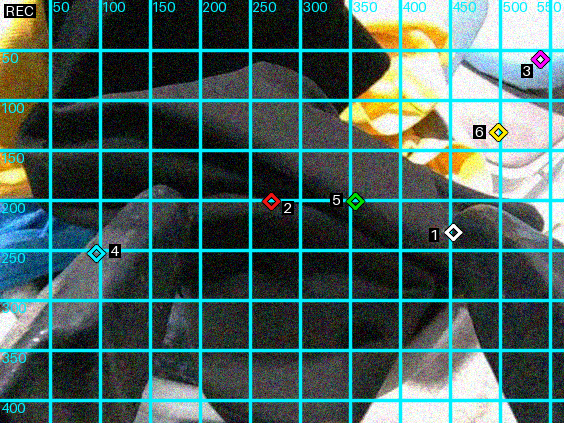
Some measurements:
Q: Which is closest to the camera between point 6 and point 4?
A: Point 4
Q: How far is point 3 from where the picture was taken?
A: 618 mm
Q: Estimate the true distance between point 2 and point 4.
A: 93 mm
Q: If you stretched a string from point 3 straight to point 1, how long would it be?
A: 669 mm
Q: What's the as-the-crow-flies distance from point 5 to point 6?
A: 543 mm
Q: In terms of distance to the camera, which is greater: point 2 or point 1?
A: Point 2
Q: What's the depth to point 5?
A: 157 mm
